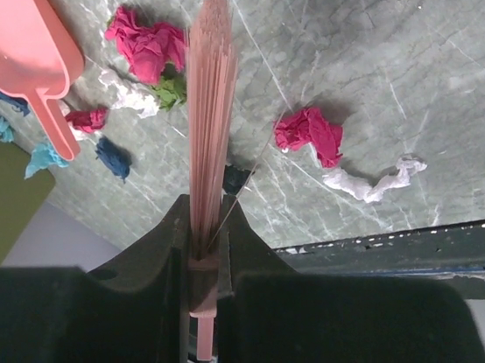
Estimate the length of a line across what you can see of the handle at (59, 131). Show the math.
Physical size ≈ 7.5 cm
Opposite edges: (37, 93), (74, 157)
Apparent size = √((74 − 37)² + (157 − 93)²) = 74 px
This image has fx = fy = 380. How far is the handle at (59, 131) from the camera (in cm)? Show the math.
Depth = focal length × physical size ÷ apparent size = 380 × 7.5 ÷ 74 = 38.5 cm
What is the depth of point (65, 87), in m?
0.34
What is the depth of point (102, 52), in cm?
33.2
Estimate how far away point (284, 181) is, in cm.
36.9
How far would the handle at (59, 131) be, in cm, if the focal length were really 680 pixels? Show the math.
Depth = focal length × physical size ÷ apparent size = 680 × 7.5 ÷ 74 = 68.9 cm
